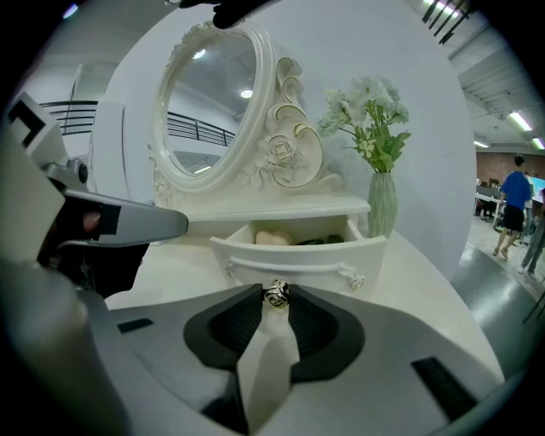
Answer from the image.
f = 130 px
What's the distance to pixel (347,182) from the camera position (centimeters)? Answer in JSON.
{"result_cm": 26.9}
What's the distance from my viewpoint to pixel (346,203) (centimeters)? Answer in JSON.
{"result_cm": 14.3}
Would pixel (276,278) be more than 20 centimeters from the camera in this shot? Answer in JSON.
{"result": false}
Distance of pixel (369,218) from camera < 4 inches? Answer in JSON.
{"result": false}
